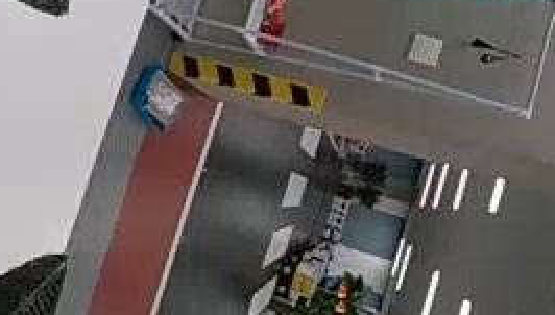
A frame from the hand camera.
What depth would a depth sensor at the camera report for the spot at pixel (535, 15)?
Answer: about 194cm
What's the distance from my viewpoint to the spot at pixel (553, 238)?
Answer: about 401cm
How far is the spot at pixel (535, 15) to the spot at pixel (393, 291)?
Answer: about 1020cm
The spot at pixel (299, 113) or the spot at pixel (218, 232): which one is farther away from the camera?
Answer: the spot at pixel (218, 232)
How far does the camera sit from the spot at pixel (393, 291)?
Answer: about 1125cm
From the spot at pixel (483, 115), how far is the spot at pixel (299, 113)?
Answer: about 85cm
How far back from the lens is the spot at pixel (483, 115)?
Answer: about 192cm
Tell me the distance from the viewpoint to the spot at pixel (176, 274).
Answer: about 330cm
